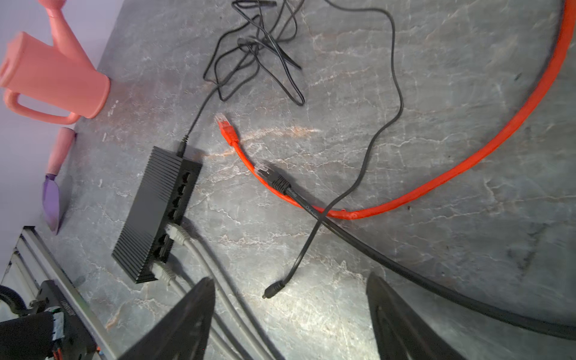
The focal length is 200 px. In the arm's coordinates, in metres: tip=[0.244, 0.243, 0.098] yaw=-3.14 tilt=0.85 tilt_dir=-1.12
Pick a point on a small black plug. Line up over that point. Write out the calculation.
Small black plug: at (277, 286)
Where the gripper would land: (333, 265)
Offset right in the picture ≈ -0.044 m
Offset up in the picture ≈ -0.015 m
Picture right, in the arm's axes = (cos(yaw), sin(yaw)) = (cos(-3.14), sin(-3.14)) = (-1.000, -0.002)
Picture up, in the arm's axes = (-sin(yaw), cos(yaw)) = (0.002, -1.000)
Move = offset right · picture right + offset up · picture up = -0.044 · (-1.000, -0.002) + (-0.015) · (0.002, -1.000) = (0.044, 0.015) m
Target = tip + move = (0.244, 0.243) + (0.044, 0.015) = (0.288, 0.258) m
Distance to move = √(0.044² + 0.015²) = 0.046 m
Lined up already (within 0.02 m)? 0.046 ≥ 0.02, so no
